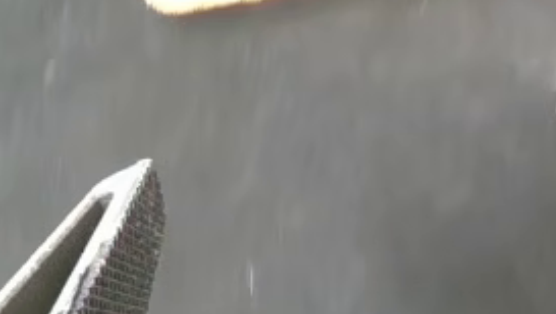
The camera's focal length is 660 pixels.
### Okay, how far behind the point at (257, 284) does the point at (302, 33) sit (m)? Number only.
0.077

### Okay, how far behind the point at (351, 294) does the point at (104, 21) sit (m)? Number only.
0.124

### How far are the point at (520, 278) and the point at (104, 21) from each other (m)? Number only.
0.308

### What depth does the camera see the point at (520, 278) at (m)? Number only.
0.314

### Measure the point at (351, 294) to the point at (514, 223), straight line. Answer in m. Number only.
0.092

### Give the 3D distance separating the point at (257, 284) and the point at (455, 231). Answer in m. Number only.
0.106

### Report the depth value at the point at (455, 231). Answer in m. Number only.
0.334

